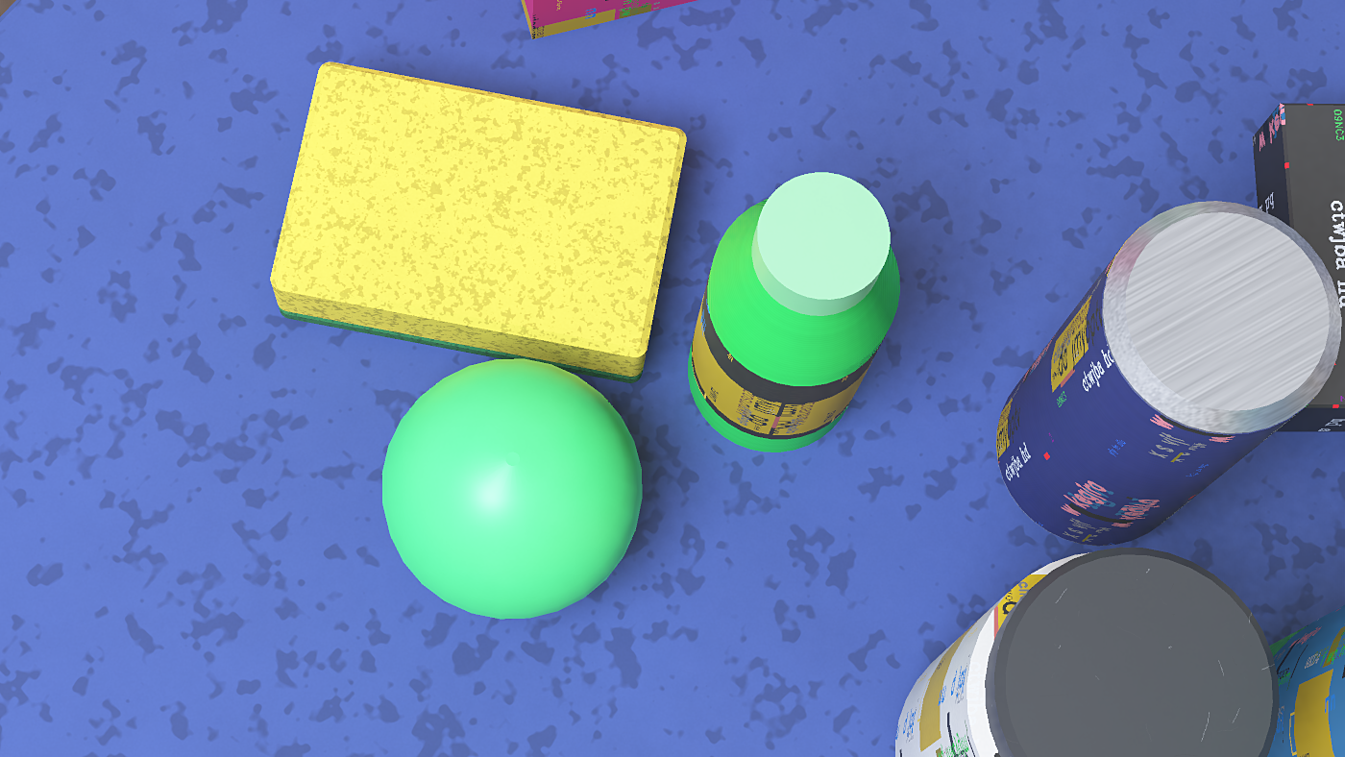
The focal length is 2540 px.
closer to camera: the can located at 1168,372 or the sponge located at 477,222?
Between the can located at 1168,372 and the sponge located at 477,222, the one more in the foreground is the can.
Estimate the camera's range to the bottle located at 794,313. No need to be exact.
The z-distance from the camera to the bottle located at 794,313 is 580 millimetres.
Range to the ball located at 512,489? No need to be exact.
Relative to the camera, the ball located at 512,489 sits at a depth of 602 millimetres.
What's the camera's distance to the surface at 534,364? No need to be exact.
Looking through the camera, the surface at 534,364 is about 628 millimetres away.
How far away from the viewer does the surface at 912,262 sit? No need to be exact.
Relative to the camera, the surface at 912,262 sits at a depth of 691 millimetres.
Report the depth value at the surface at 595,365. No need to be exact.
The surface at 595,365 appears at a camera distance of 665 millimetres.
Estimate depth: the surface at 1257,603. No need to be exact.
Seen from the camera, the surface at 1257,603 lies at a depth of 673 millimetres.
